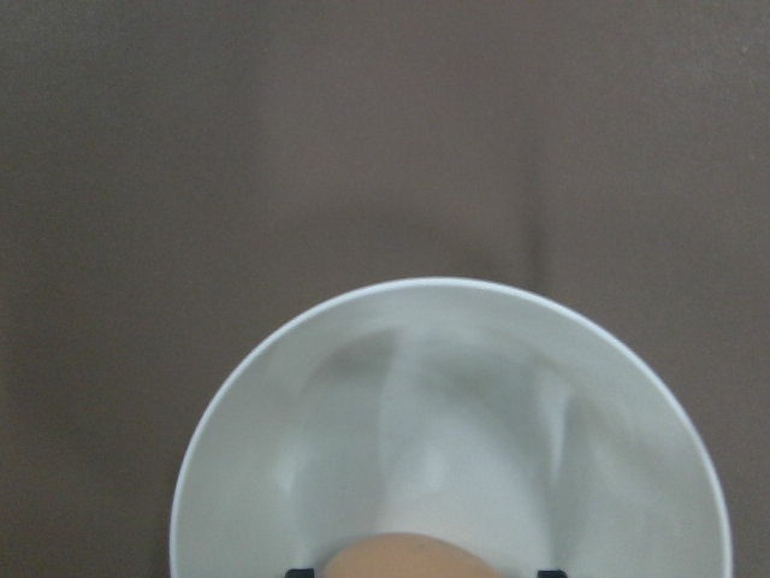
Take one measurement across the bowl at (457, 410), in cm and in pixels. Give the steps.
Actual size ≈ 10.8 cm
Edge pixels: (196, 428), (693, 428)
Size in pixels = 693 − 196 = 497 px
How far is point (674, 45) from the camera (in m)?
0.166
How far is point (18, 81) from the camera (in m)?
0.180
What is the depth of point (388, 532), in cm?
16.5
